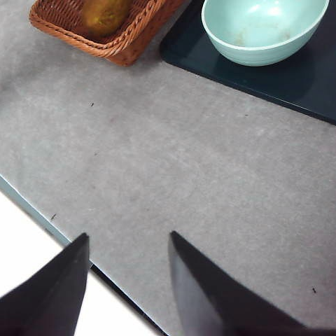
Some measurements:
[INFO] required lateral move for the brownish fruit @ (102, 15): Left.
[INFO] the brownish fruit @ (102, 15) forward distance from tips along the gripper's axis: 364 mm.
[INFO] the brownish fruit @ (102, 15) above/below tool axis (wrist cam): 107 mm up.
